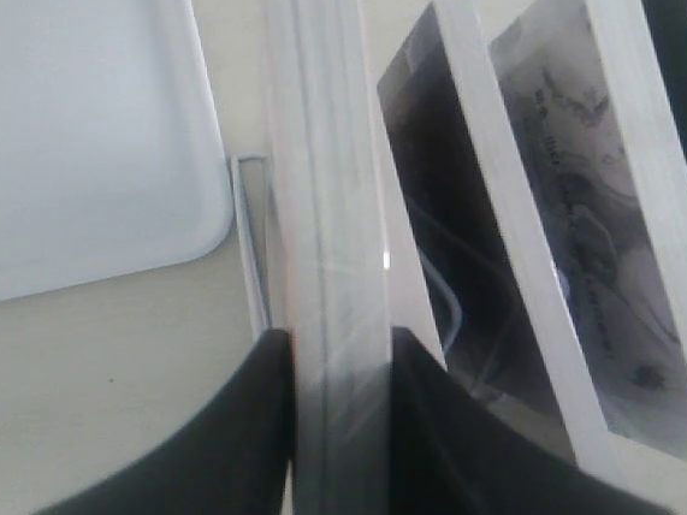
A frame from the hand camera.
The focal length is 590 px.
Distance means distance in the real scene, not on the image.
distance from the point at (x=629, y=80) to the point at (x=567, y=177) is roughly 37 mm
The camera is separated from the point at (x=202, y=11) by 364 mm.
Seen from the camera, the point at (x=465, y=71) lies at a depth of 155 mm.
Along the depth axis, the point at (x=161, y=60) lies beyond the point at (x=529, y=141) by 144 mm.
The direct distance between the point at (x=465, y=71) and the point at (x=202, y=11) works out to 262 mm.
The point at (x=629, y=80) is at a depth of 168 mm.
